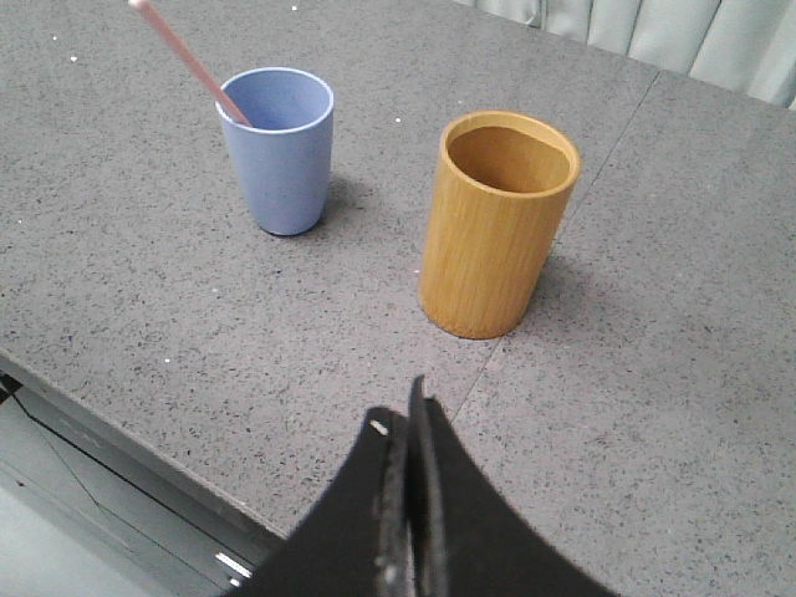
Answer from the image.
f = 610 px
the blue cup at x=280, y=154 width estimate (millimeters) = 68
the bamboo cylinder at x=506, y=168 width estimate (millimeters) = 76
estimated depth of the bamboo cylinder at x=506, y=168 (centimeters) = 40.2
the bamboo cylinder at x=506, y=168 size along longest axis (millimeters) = 148
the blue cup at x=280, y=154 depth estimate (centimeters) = 40.3
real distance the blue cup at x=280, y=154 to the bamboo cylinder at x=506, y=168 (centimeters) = 14.9
